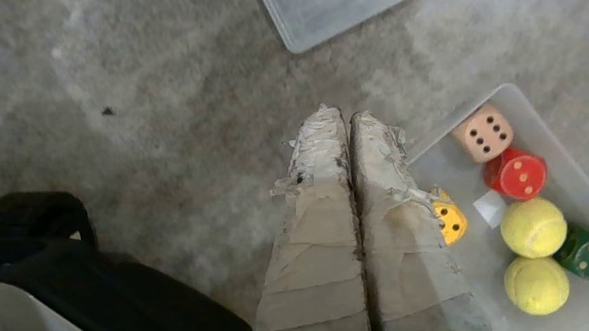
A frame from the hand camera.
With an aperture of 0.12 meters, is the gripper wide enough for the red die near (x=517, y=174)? yes
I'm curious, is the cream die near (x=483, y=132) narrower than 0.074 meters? yes
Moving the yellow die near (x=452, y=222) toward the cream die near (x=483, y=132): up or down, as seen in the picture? up
